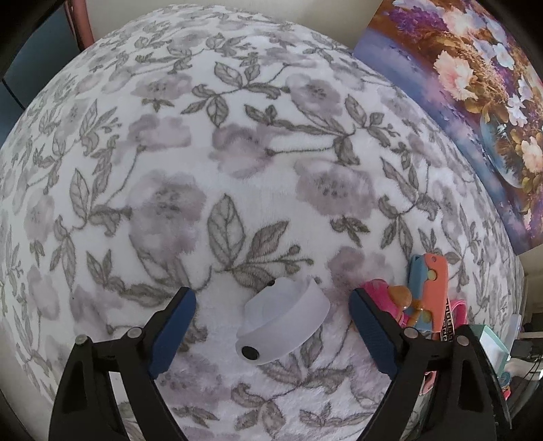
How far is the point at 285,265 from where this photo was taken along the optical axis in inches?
5.68

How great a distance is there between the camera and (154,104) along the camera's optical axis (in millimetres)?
154

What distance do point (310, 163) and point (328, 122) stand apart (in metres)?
0.059

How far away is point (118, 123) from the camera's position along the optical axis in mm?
144

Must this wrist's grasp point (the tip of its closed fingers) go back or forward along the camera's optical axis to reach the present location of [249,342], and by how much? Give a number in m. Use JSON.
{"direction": "back", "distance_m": 0.037}

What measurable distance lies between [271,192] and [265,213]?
18 mm

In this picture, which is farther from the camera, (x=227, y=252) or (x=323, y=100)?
(x=323, y=100)

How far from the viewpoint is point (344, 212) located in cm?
16.0

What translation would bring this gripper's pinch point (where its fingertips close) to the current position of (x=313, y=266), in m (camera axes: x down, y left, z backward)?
(-0.011, -0.031, -0.017)

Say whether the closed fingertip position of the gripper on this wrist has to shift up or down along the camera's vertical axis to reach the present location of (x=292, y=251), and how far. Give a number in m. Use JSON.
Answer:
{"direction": "up", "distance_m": 0.022}

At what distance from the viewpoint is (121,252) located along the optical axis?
4.95 inches

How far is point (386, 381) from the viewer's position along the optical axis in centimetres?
13.7

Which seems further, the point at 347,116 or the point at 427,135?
the point at 427,135

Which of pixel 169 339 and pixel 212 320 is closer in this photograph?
pixel 169 339

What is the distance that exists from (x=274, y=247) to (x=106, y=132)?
0.654 ft

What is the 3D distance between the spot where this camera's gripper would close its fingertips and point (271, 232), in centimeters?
3.9

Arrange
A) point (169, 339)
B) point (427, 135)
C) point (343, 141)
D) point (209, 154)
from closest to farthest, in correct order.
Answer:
point (169, 339) → point (209, 154) → point (343, 141) → point (427, 135)

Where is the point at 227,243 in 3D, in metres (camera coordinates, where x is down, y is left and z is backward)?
(0.007, 0.029, -0.141)

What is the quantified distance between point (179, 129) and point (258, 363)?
18.4cm

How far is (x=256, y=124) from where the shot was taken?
0.165m

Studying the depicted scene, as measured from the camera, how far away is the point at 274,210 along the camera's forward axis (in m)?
0.151

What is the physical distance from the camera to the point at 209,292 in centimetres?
13.2

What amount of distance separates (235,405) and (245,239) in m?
0.129

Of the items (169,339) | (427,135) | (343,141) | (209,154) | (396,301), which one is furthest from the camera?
(427,135)

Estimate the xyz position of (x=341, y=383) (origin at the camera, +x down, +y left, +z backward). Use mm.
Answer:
(124, -58, -131)

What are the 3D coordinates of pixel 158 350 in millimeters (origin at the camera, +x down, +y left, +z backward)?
(47, 45, -65)

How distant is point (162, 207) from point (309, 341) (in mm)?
146
